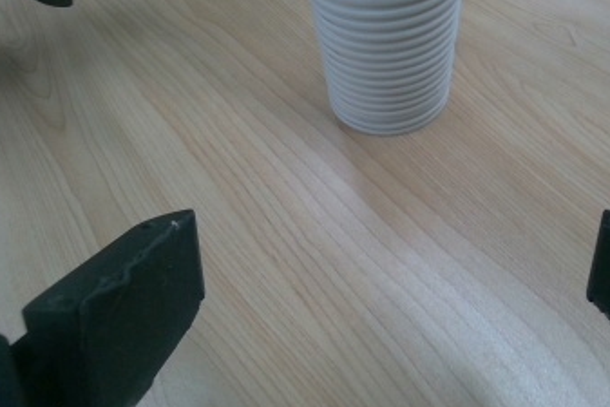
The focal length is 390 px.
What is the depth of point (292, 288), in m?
0.183
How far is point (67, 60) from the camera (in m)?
0.296
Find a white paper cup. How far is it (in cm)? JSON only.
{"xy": [384, 22], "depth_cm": 16.2}
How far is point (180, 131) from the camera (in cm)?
24.4
